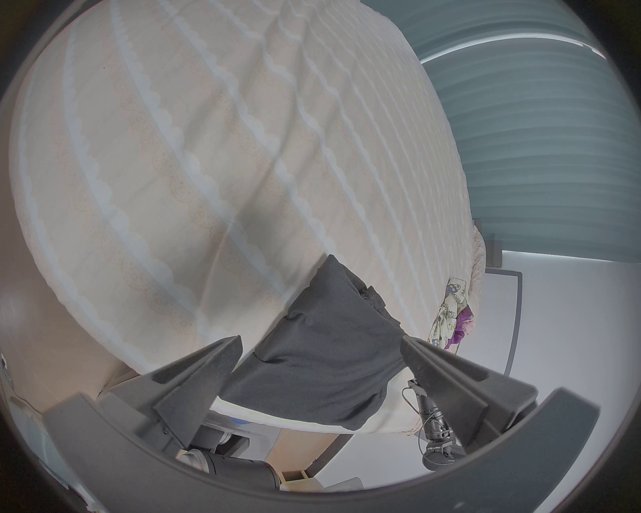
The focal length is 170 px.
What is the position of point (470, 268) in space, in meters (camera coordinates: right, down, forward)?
(0.995, 0.079, 0.921)

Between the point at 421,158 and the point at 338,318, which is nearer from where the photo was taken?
the point at 338,318

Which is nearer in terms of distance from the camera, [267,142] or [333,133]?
[267,142]

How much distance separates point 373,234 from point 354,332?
0.144m

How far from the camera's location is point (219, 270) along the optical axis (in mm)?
133

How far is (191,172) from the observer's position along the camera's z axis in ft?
0.370

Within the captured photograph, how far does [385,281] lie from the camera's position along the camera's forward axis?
0.288 m

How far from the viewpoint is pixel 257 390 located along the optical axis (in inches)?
5.58

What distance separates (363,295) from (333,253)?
2.81 inches

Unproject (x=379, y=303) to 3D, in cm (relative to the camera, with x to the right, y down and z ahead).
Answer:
(8.4, 6.6, 23.3)

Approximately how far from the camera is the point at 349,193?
8.71 inches

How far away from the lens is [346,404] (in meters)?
0.233

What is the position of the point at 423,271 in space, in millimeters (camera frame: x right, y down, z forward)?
(264, 37, 402)

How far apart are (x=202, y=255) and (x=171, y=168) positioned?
7.7 cm

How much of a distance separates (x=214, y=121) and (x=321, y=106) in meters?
0.139

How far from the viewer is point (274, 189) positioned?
15.8cm

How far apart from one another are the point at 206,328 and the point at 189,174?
13.0 cm

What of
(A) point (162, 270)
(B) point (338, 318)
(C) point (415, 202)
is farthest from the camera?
(C) point (415, 202)

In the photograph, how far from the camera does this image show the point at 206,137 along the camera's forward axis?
114 millimetres

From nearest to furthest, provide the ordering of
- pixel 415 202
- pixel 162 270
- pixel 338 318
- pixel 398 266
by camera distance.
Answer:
pixel 162 270, pixel 338 318, pixel 398 266, pixel 415 202

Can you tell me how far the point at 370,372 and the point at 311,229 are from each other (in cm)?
24.6

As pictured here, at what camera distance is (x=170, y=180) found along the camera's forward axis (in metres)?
0.103

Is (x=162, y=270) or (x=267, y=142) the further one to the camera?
(x=267, y=142)
